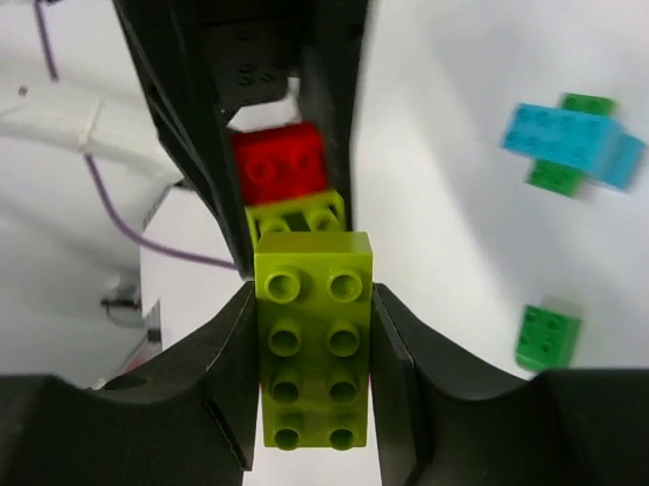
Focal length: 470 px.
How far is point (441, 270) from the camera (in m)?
0.411
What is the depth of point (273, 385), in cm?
12.7
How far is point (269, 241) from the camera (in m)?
0.129
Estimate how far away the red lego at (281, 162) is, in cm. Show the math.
Physical size: about 3.0 cm
Opposite edges: (239, 170), (322, 156)
Size in pixels = sqrt((322 - 239)^2 + (170 - 156)^2) = 84 px
Depth = focal length * physical size / size in pixels = 470 * 3.0 / 84 = 16.8 cm
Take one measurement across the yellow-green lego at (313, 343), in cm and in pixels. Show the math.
Physical size: about 6.3 cm
Opposite edges: (313, 232), (313, 446)
Size in pixels = 446 - 232 = 214 px
